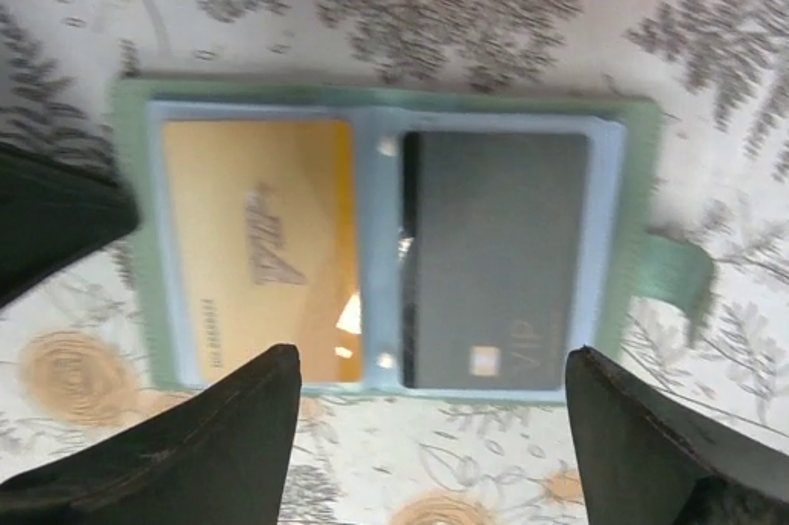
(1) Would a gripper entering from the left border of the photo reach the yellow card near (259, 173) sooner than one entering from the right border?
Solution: Yes
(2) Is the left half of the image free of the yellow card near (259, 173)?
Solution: No
